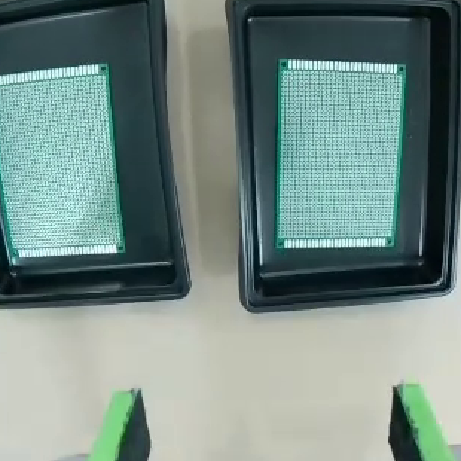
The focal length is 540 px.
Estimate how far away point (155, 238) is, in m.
0.335
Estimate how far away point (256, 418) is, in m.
0.393
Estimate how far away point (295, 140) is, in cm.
32.5
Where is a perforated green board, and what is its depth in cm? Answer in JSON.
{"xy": [339, 107], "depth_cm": 32.1}
